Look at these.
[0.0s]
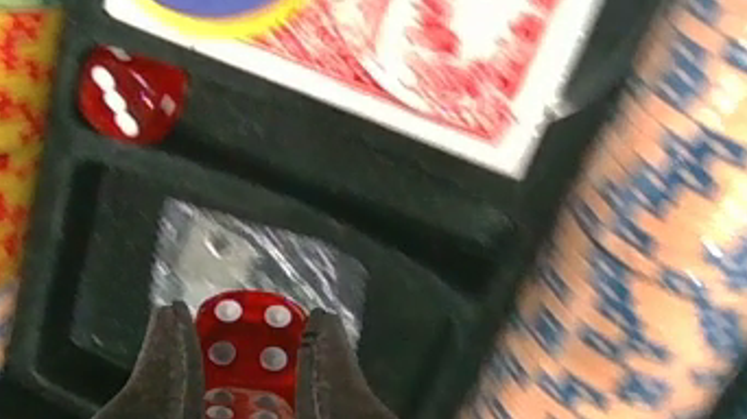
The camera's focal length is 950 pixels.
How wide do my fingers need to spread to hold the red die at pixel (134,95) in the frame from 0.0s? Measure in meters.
around 0.023 m

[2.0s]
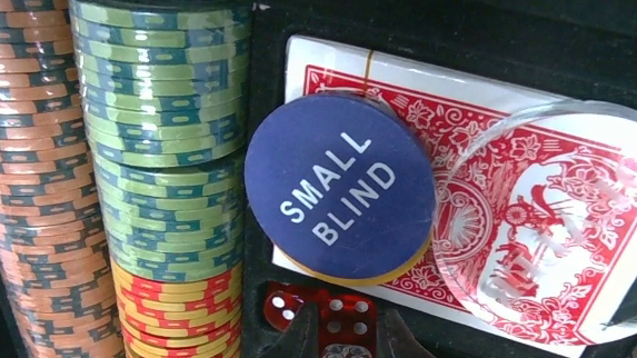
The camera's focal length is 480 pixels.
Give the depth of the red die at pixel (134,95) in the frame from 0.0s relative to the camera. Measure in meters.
around 0.203 m

